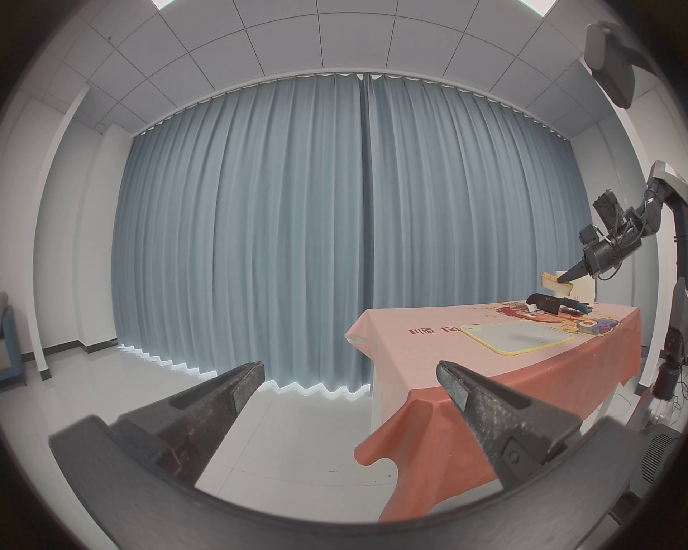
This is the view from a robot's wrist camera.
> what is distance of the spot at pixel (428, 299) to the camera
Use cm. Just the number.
125.0
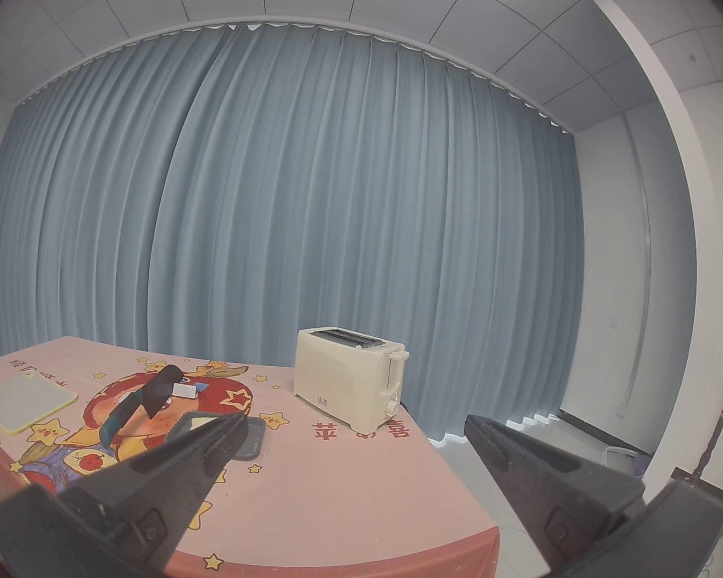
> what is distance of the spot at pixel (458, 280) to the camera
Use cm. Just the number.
133.6
